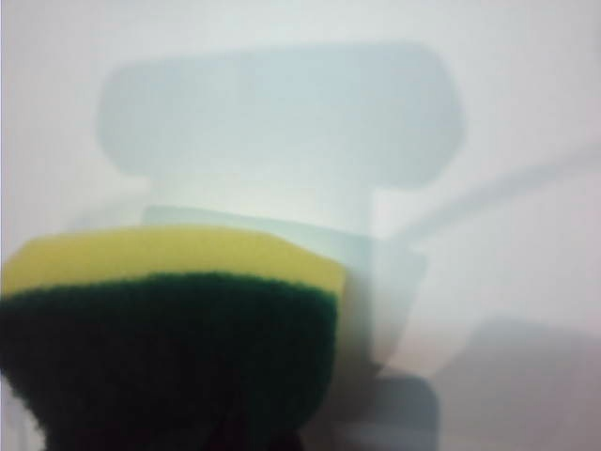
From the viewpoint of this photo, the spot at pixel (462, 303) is 3 inches away.
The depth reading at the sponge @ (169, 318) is 4 inches.
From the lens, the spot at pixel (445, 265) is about 3 inches away.
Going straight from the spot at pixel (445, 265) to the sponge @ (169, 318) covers 2 inches.
